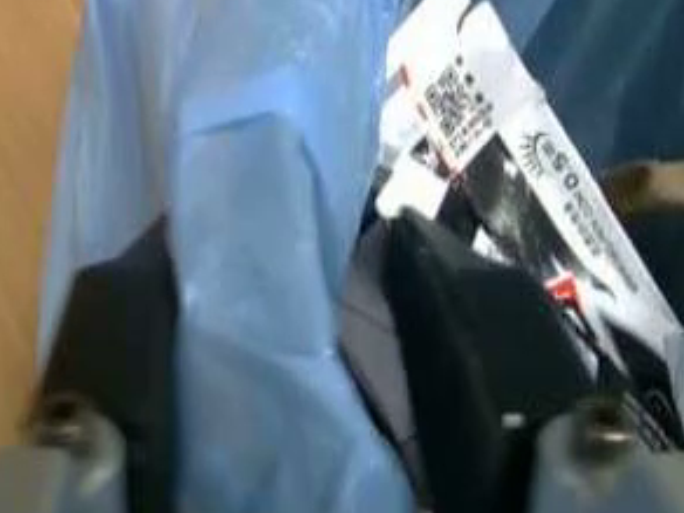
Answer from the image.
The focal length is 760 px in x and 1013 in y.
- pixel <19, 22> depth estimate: 41.8 centimeters
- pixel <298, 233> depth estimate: 10.7 centimeters
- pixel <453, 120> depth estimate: 21.5 centimeters
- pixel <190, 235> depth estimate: 10.8 centimeters
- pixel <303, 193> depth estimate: 10.7 centimeters
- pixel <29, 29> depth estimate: 41.7 centimeters
